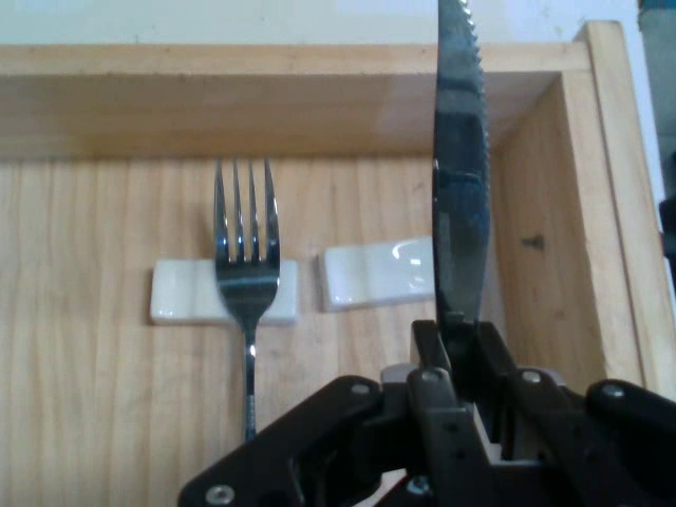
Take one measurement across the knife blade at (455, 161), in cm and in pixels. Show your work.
True size ≈ 1.5 cm
Edge pixels: (433, 161), (488, 161)
Size in the image = 488 − 433 = 55 px
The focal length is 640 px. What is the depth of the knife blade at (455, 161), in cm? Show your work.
Depth = focal length × true size ÷ size in the image = 640 × 1.5 ÷ 55 = 17.5 cm
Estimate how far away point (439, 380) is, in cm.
13.8
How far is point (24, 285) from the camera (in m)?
0.346
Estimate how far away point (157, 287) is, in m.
0.332
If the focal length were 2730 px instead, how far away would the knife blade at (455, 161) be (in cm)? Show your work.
Depth = focal length × true size ÷ size in the image = 2730 × 1.5 ÷ 55 = 74.5 cm
